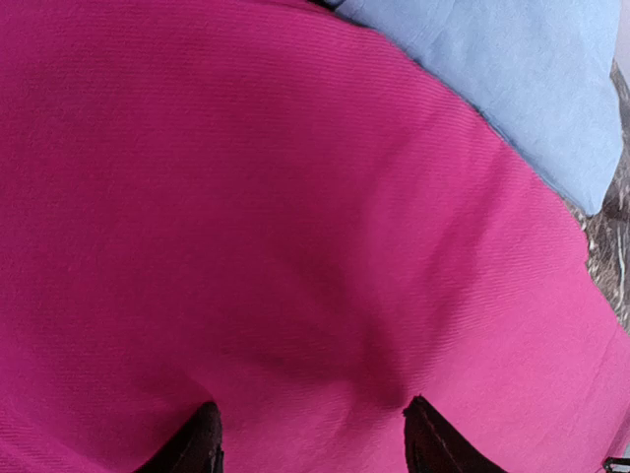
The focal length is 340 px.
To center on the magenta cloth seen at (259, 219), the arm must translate left.
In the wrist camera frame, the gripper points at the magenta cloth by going up.
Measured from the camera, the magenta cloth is 8.5 cm away.
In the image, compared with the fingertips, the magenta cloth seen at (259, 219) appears higher.
